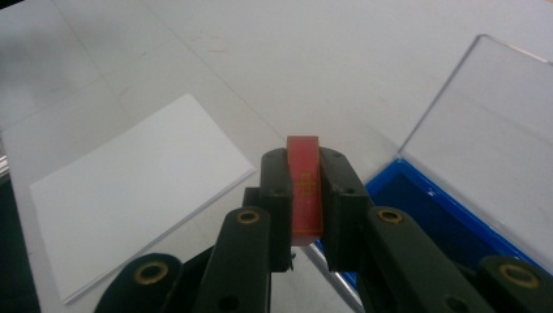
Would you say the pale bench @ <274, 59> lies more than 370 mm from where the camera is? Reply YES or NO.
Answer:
NO
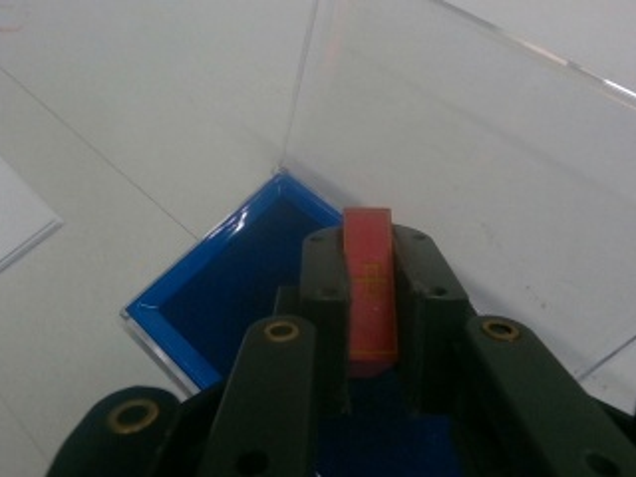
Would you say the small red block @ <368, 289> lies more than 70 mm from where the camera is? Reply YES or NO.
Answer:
YES
